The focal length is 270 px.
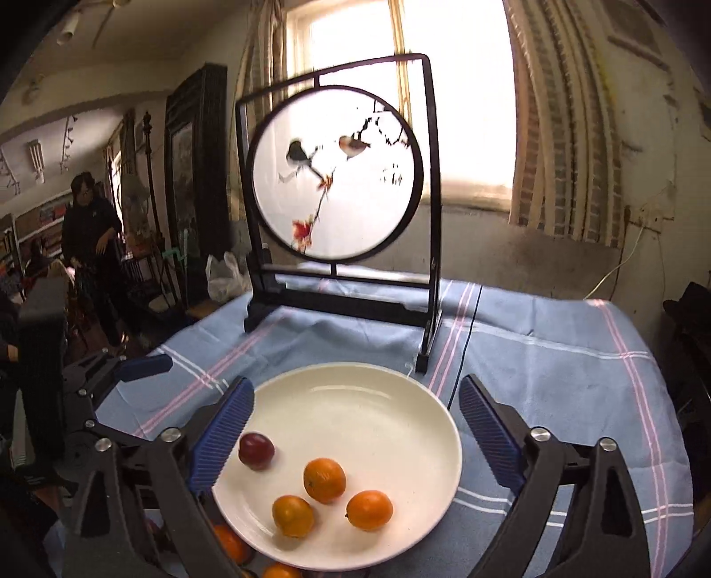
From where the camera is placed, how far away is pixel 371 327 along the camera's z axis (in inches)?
19.44

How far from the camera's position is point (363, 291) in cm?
60.2

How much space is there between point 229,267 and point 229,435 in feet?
4.17

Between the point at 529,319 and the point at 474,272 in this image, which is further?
the point at 474,272

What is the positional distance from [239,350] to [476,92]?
1.16 m

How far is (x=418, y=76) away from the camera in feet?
2.62

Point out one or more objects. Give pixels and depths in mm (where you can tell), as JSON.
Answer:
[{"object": "dark red plum", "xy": [257, 450], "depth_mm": 227}, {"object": "white plate", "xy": [356, 400], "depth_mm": 324}, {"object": "person", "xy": [91, 231]}, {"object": "thin black cable", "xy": [462, 351]}]

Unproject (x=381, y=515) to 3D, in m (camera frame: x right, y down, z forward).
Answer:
(0.019, 0.169, 0.169)

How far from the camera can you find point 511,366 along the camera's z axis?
360 mm

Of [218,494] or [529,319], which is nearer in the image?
[218,494]

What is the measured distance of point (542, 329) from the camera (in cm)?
42.6

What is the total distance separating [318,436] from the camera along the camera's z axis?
282 mm

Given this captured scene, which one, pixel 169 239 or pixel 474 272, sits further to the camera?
pixel 169 239

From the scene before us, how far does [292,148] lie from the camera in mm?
380

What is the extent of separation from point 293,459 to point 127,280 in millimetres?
3814

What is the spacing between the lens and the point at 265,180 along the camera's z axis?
0.42 meters

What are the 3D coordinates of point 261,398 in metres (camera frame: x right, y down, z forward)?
(-0.119, 0.120, 0.313)

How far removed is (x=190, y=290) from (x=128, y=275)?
7.121 feet
